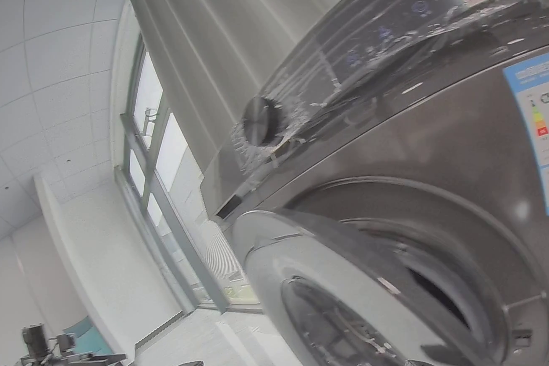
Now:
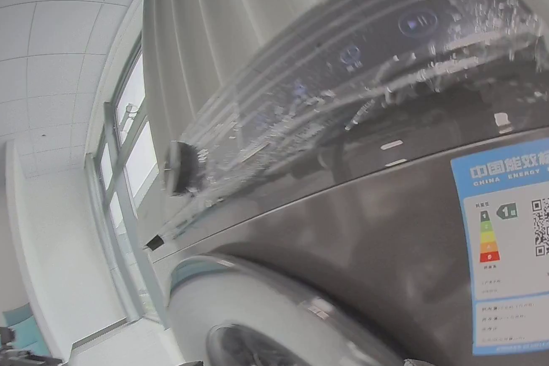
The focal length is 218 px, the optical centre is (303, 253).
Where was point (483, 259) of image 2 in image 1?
[539, 133]
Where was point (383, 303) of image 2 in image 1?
[476, 183]
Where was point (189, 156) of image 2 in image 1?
[272, 107]
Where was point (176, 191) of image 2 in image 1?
[264, 140]
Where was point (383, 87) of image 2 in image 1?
[451, 25]
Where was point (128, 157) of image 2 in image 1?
[156, 159]
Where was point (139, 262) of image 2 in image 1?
[188, 256]
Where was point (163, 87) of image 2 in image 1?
[182, 81]
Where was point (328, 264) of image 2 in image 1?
[427, 162]
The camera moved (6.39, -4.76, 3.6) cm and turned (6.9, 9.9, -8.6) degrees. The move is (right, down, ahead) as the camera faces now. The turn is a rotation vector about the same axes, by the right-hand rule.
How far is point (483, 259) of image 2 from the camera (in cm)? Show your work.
Match in image 1: (539, 133)
Lens distortion: too large to triangulate
Depth by eye ≈ 8.8 cm
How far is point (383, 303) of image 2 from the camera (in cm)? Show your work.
Match in image 1: (476, 183)
Lens distortion: too large to triangulate
Depth by eye ≈ 12.8 cm
